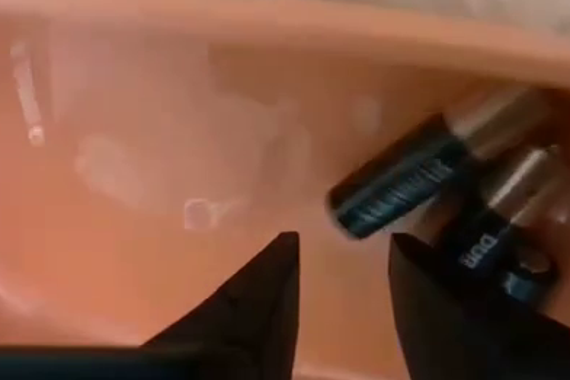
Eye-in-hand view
* **wrist-cam gripper alignment to the small dark cylindrical battery seen at (x=432, y=159) (centimeters; positive means right and down):** [1.8, -2.1]
* **camera-to-small dark cylindrical battery seen at (x=432, y=159) distance (centimeters):** 10.3
